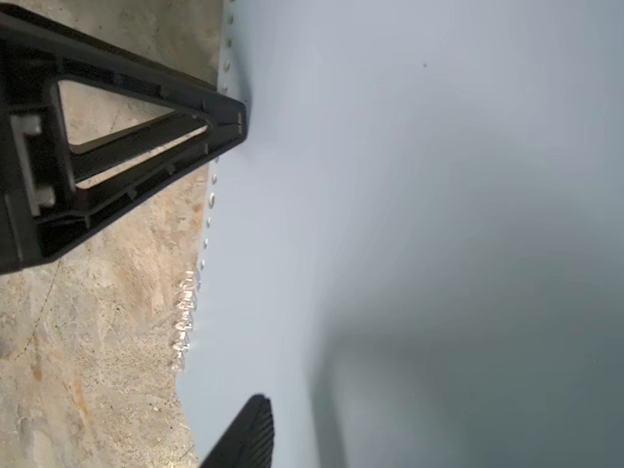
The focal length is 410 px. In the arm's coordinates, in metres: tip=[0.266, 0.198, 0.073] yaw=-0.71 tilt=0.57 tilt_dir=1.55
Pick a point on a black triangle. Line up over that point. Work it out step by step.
Black triangle: pixel (238, 121)
Where the gripper would land: (428, 323)
Gap right in the picture ≈ -0.078 m
Gap up in the picture ≈ 0.075 m
Picture right, in the arm's axes = (cos(yaw), sin(yaw)) = (cos(-0.71), sin(-0.71)) = (0.758, -0.652)
Picture up, in the arm's axes = (-sin(yaw), cos(yaw)) = (0.652, 0.758)
Move = gap right × picture right + gap up × picture up = -0.078 × (0.758, -0.652) + 0.075 × (0.652, 0.758) = (-0.010, 0.108) m
Target = tip + move = (0.266, 0.198) + (-0.010, 0.108) = (0.256, 0.306) m
Distance to move = √((-0.010)² + 0.108²) = 0.108 m
Lined up before the move (within 0.02 m)? 0.108 ≥ 0.02, so no
